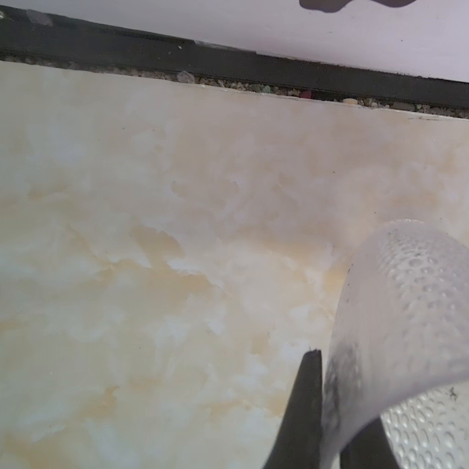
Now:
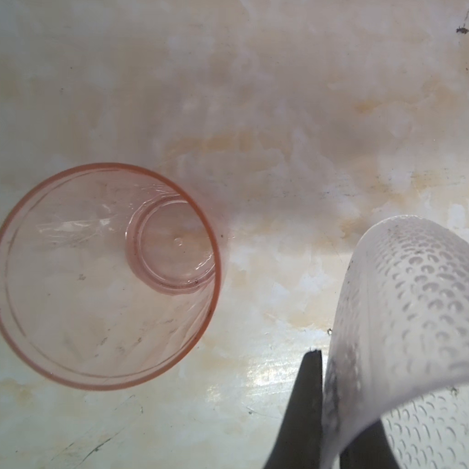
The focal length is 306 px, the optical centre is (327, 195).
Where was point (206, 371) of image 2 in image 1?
out of view
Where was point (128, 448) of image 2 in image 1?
out of view
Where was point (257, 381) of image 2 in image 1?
out of view
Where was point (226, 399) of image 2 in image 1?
out of view
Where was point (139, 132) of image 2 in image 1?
out of view
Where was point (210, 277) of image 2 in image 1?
out of view
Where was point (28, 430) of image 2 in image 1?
out of view
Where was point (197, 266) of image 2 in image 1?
out of view
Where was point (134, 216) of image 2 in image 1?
out of view
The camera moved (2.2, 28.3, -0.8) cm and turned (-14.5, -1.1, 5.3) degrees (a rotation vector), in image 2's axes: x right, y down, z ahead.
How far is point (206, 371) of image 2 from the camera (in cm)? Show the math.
Same point in image 1: out of view, so can't triangulate
Estimated depth ≈ 18.4 cm
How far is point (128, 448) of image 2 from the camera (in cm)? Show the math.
Same point in image 1: out of view, so can't triangulate
Estimated depth ≈ 17.9 cm
